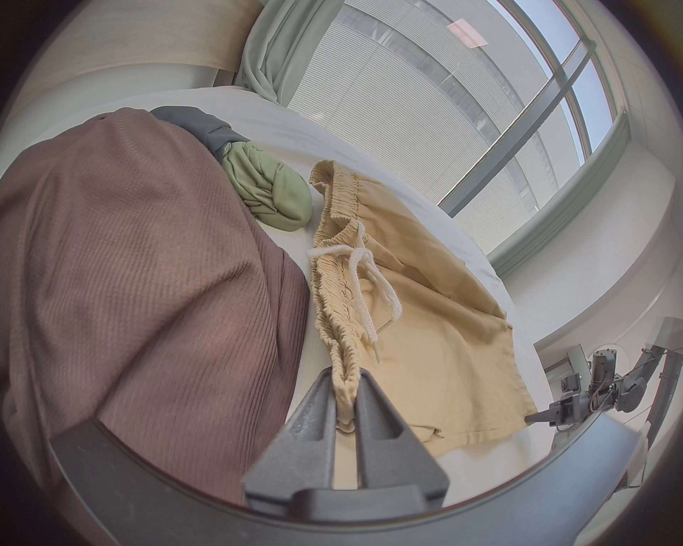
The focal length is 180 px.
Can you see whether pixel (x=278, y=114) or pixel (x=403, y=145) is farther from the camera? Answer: pixel (x=403, y=145)
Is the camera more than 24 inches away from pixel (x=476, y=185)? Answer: yep
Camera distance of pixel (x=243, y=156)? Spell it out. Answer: six inches
